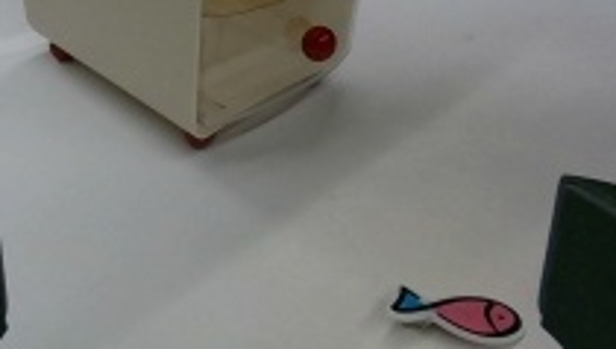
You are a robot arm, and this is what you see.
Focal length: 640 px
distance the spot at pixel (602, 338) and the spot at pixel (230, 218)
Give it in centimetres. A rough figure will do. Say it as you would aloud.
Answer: twenty-one centimetres
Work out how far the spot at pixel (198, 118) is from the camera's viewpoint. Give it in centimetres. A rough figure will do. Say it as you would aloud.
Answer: thirty centimetres
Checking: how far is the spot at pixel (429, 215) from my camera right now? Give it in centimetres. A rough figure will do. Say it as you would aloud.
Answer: thirty-one centimetres
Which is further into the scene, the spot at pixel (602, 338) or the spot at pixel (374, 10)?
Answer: the spot at pixel (374, 10)
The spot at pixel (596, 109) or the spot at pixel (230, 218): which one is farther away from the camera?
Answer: the spot at pixel (596, 109)
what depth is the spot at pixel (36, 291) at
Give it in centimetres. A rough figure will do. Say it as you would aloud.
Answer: twenty-four centimetres
